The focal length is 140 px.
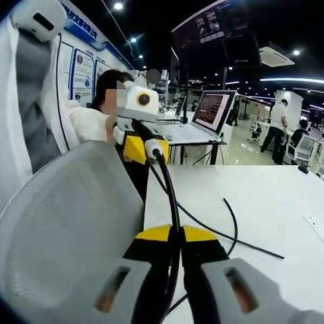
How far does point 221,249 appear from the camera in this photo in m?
0.070

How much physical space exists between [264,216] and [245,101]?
17.808 ft

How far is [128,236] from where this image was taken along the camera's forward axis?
318mm

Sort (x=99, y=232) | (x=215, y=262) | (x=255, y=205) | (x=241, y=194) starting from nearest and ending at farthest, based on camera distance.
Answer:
(x=215, y=262) < (x=99, y=232) < (x=255, y=205) < (x=241, y=194)

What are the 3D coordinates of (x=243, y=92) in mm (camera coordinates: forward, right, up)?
(4287, 3010, 2673)

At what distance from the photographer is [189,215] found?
39.8 centimetres

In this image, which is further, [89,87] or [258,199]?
[89,87]

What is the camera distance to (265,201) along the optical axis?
42.4 centimetres

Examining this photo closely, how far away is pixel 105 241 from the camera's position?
0.246 meters

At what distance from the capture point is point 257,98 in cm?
416.4

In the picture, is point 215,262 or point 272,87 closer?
point 215,262

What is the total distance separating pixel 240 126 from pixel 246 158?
245.9cm

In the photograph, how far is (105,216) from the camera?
281mm

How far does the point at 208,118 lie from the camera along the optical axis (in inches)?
27.81

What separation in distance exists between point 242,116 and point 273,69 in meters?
2.344

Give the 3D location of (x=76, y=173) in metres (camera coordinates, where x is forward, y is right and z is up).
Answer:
(0.243, -0.169, -0.023)

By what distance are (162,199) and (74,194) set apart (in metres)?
0.302
